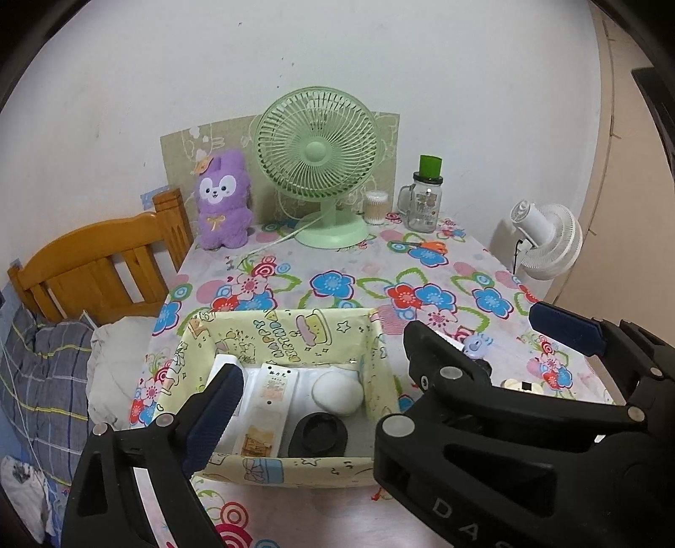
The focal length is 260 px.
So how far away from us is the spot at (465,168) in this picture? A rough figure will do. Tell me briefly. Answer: Depth: 653 millimetres.
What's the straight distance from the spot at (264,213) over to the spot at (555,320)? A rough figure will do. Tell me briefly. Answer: Around 647 millimetres.
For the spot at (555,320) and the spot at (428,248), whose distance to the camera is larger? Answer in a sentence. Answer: It would be the spot at (428,248).
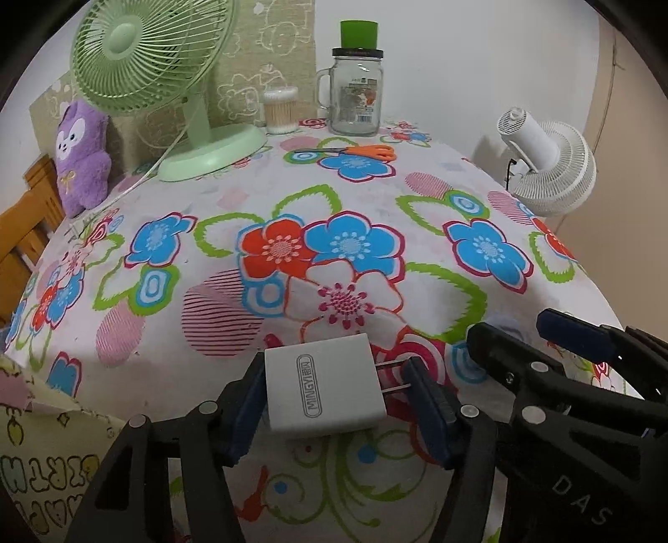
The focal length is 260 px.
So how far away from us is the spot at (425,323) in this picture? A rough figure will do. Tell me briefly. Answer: Depth: 139 millimetres.
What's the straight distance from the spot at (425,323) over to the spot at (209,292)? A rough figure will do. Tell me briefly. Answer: Around 135 millimetres.
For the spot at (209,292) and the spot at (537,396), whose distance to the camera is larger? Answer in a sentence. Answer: It would be the spot at (209,292).
